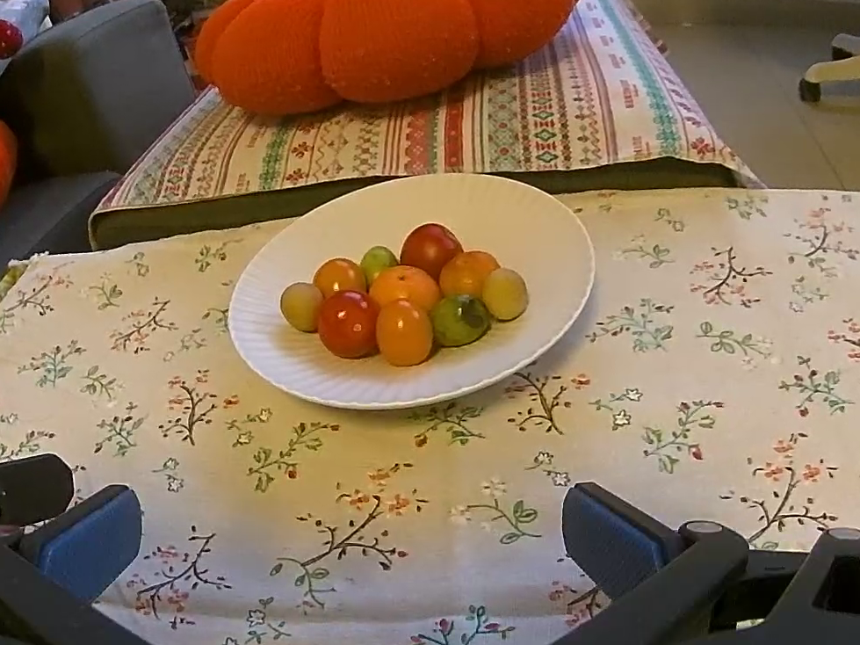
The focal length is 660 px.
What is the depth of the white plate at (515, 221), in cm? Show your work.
Real size ≈ 20.7 cm
Opposite edges: (230, 333), (593, 251)
Size in pixels = √((593 − 230)² + (333 − 251)²) = 372 px
Depth = focal length × real size / size in pixels = 660 × 20.7 / 372 = 36.7 cm
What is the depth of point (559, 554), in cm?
25.8
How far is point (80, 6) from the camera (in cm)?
148.8
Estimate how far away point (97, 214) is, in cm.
55.9
